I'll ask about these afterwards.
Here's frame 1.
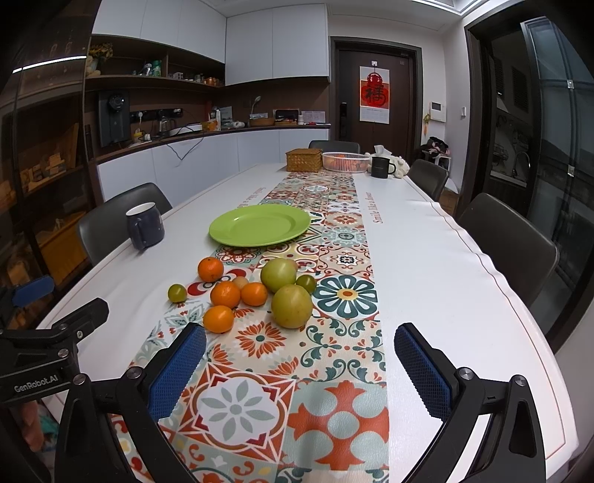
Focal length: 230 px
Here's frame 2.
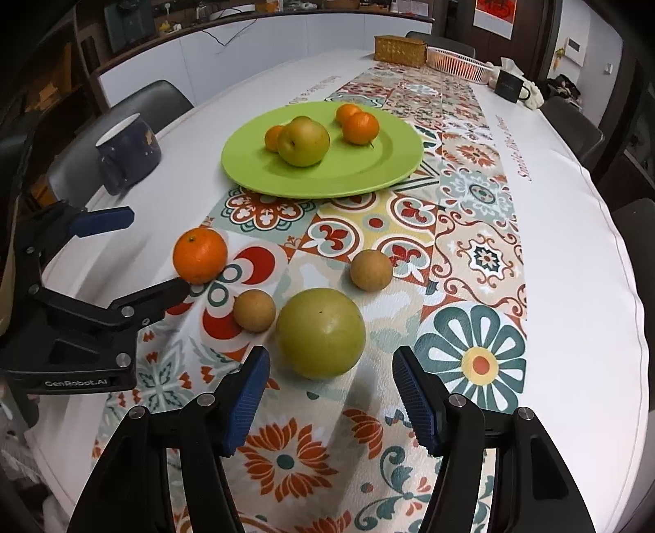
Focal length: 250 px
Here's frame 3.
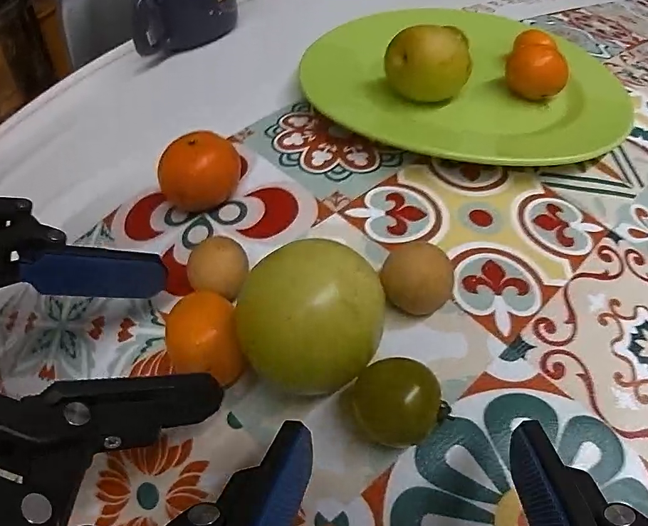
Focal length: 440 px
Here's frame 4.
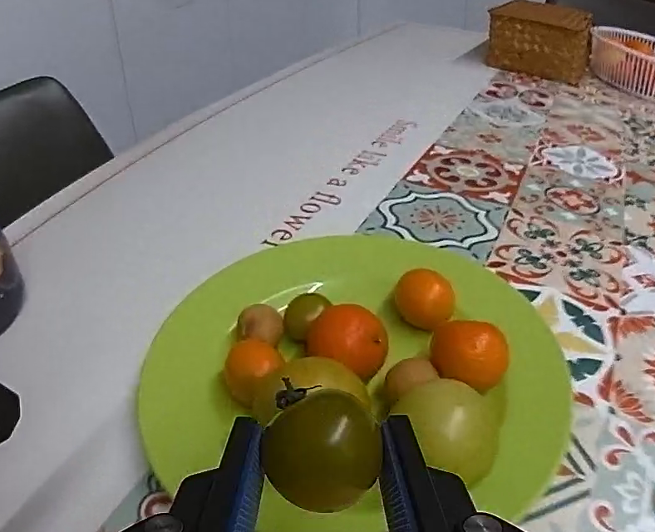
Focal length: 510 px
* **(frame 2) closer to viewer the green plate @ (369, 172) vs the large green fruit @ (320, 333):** The large green fruit
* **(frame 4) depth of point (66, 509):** 20.4 centimeters
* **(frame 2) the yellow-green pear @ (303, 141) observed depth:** 19.8 centimeters
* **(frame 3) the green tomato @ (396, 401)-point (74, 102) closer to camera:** The green tomato @ (396, 401)
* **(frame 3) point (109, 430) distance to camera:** 9.7 centimeters
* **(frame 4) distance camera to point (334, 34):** 171.3 centimeters
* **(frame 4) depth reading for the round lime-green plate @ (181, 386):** 24.8 centimeters
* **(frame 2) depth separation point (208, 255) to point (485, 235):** 3.9 centimeters
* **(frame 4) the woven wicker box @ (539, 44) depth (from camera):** 69.4 centimeters
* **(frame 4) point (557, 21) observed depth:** 68.3 centimeters
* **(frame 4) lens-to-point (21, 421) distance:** 24.5 centimeters
